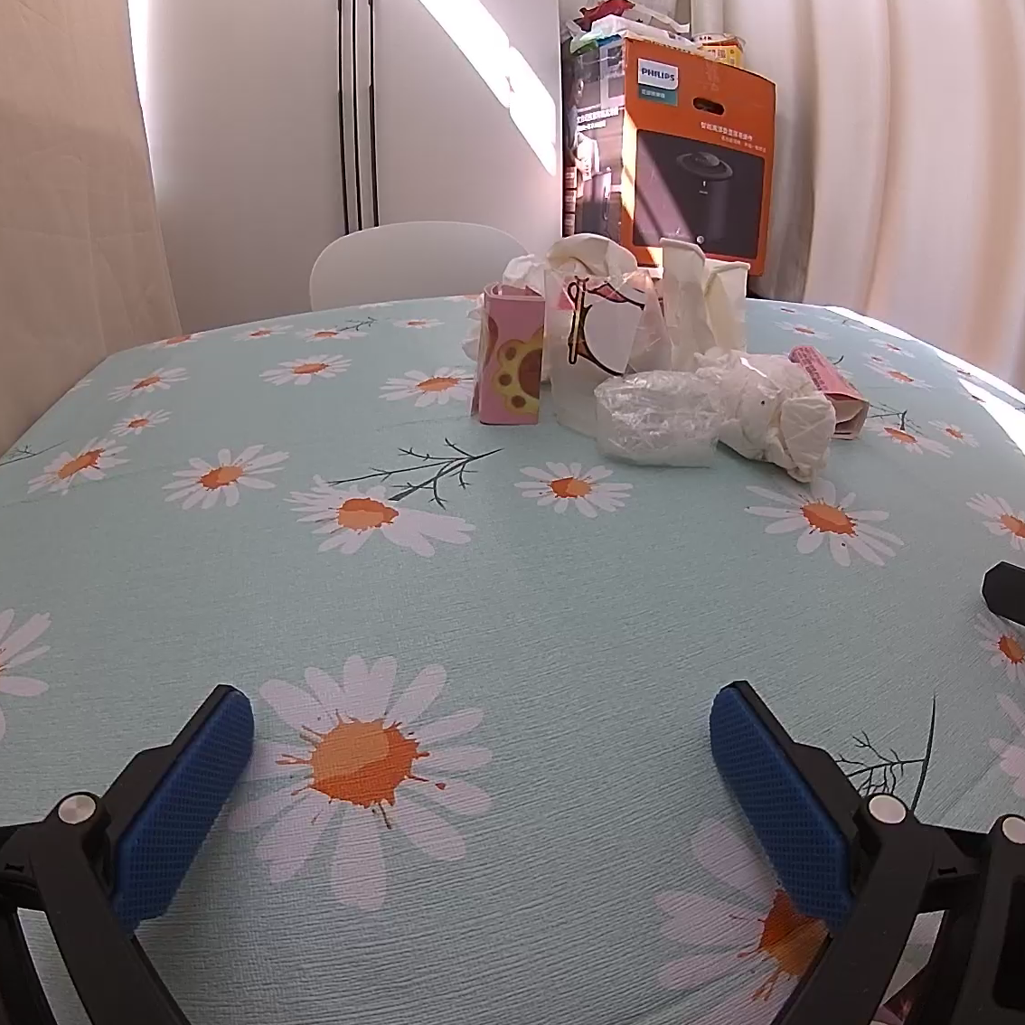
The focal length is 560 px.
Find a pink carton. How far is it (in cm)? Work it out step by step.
Location: (512, 317)
Opposite edges: (479, 352), (541, 357)
Size in the image = √((541 − 479)² + (357 − 352)²) = 62 px
Actual size ≈ 2.7 cm
Depth = focal length × actual size / size in the image = 560 × 2.7 / 62 = 24.4 cm
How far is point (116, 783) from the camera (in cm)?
7.3
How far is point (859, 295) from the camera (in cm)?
92.6
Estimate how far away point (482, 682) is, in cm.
13.0
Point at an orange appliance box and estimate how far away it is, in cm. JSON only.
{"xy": [672, 134], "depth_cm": 90.0}
